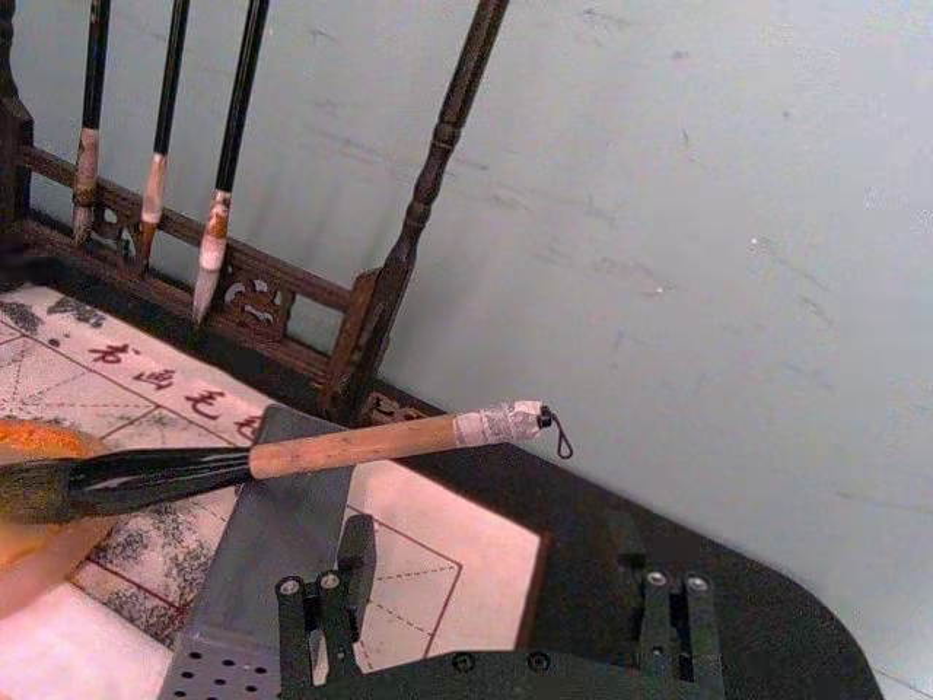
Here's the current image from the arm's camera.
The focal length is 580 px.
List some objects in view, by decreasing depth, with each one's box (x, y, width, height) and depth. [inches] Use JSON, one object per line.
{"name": "dark wooden brush rack", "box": [0, 0, 507, 423], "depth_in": 13.2}
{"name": "large calligraphy brush", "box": [73, 0, 38, 245], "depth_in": 12.4}
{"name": "calligraphy practice mat", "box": [0, 287, 539, 384], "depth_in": 12.3}
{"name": "large calligraphy brush", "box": [138, 0, 52, 268], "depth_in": 12.3}
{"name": "large calligraphy brush", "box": [192, 0, 76, 325], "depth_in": 12.1}
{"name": "large calligraphy brush", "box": [0, 401, 560, 123], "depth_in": 8.9}
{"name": "orange bowl", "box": [0, 420, 115, 198], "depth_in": 8.8}

